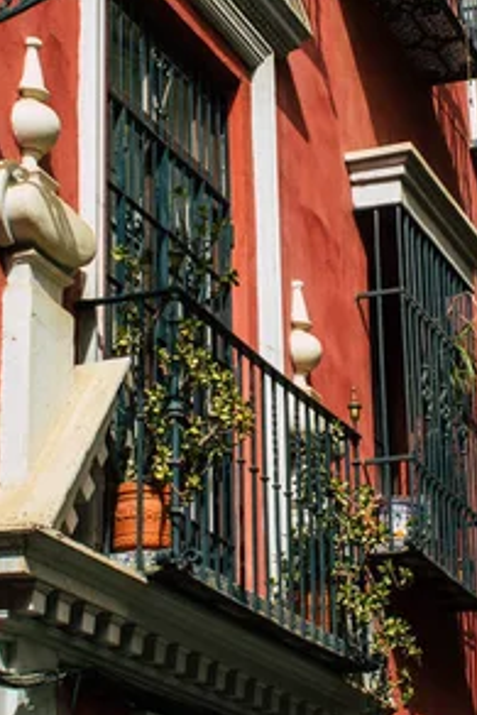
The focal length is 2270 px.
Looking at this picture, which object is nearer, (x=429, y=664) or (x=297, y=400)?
(x=297, y=400)

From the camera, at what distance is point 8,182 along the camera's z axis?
7.26 m

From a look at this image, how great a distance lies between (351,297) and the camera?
11018 mm

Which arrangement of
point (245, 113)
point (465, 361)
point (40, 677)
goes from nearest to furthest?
point (40, 677)
point (245, 113)
point (465, 361)

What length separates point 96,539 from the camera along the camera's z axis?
750cm

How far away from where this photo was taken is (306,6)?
11.0 metres

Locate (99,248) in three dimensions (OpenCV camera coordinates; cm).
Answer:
(-49, -39, 807)

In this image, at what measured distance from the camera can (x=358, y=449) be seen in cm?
992

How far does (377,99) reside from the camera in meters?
12.0

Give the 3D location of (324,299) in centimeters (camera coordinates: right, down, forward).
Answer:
(40, -27, 1056)

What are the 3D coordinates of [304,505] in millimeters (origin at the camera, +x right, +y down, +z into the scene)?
(263, 586, 9078)

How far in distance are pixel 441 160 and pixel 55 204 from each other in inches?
238

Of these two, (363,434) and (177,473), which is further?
(363,434)

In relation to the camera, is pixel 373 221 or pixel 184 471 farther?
pixel 373 221

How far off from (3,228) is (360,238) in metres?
4.36

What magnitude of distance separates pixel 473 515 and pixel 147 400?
13.8ft

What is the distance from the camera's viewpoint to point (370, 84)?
11926 mm

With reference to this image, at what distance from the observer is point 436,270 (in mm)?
11858

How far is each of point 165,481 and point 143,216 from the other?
53.9 inches

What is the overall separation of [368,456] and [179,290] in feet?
11.1

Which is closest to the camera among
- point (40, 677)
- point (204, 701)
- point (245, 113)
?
point (40, 677)

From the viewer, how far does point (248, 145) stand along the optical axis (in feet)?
32.4

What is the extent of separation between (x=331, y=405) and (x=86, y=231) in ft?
10.1
